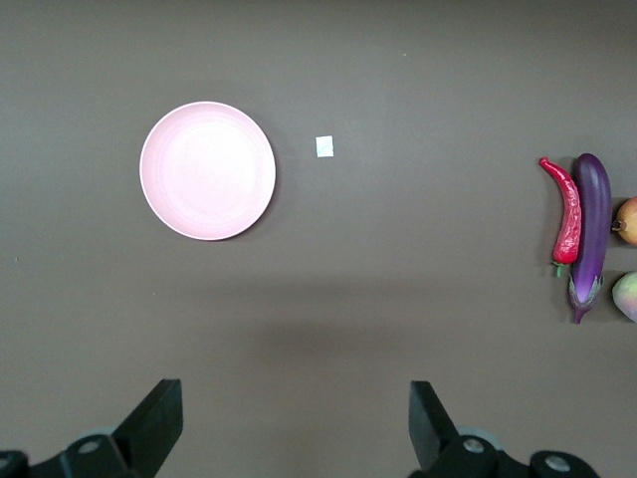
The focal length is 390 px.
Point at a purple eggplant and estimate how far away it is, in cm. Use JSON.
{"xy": [591, 178], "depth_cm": 53.9}
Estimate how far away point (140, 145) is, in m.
0.58
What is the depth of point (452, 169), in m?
0.57
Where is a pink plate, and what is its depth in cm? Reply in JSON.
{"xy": [206, 163], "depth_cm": 57.2}
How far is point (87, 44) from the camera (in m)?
0.56
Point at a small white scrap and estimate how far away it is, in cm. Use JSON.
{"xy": [323, 141], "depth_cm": 57.0}
